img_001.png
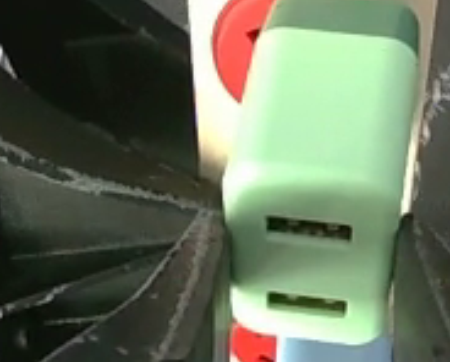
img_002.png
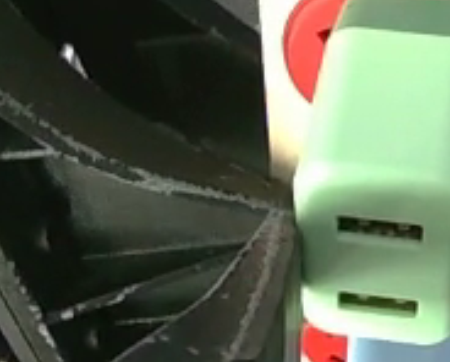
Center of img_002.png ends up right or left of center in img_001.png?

Left

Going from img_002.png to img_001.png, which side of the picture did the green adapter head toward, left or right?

Left

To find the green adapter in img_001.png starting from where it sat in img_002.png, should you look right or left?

Left

